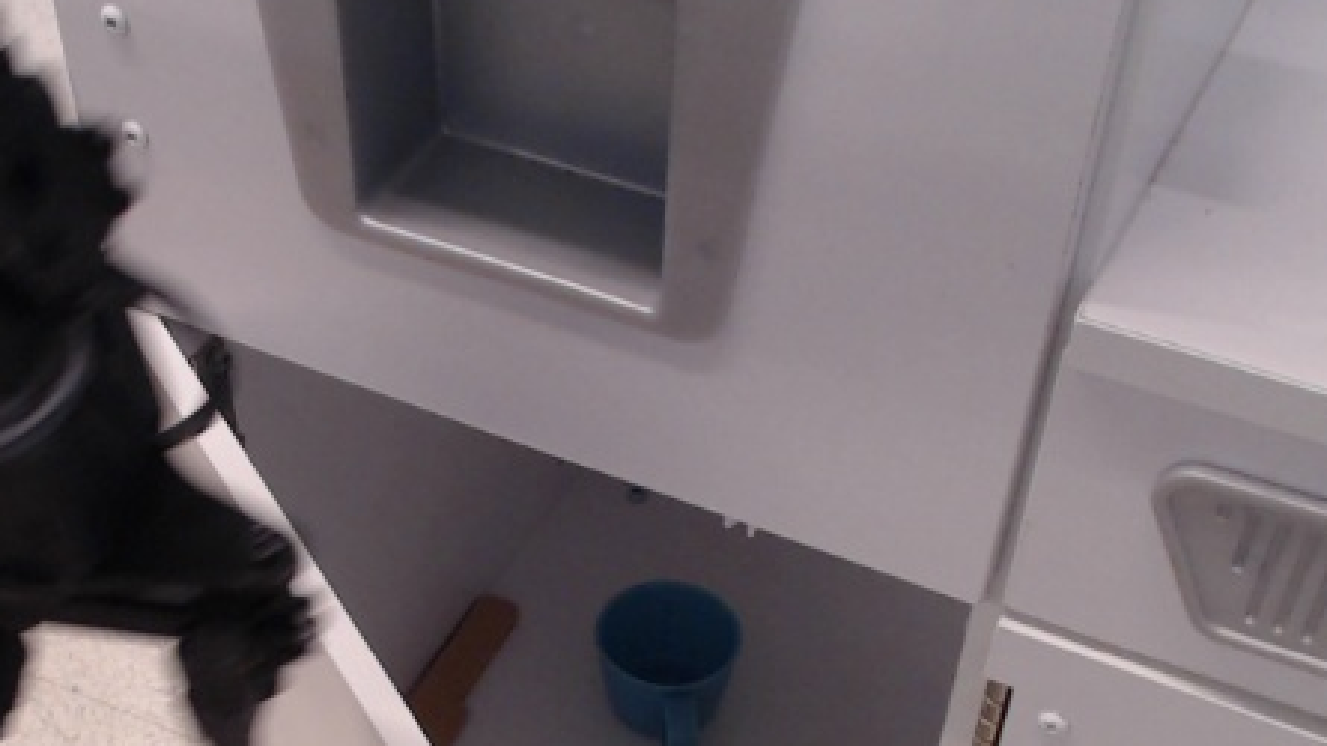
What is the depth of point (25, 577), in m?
0.345
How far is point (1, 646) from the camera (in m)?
0.401
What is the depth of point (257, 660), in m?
0.363
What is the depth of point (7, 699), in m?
0.407
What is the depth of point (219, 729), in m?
0.380
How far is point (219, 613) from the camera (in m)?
0.353
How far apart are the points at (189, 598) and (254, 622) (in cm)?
1.4
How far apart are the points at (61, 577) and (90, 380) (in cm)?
3.9
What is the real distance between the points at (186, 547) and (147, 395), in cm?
3.7
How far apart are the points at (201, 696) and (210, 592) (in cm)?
2.7
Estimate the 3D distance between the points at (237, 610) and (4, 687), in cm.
8.0
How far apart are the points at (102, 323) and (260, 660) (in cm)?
7.4
